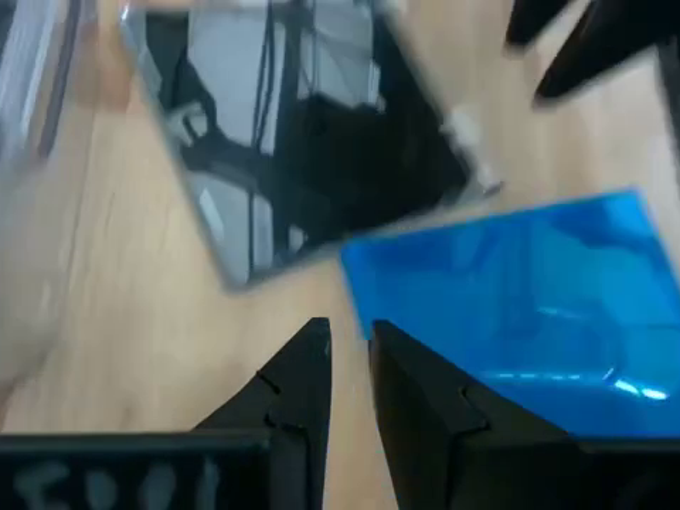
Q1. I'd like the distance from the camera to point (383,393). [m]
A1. Around 0.093 m

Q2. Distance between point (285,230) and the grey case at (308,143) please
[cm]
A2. Around 4.5 cm

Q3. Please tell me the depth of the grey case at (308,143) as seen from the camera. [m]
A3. Around 0.213 m

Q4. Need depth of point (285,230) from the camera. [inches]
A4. Around 7.7 in

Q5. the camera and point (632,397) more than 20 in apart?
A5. No

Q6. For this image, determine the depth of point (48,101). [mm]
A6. Around 178 mm

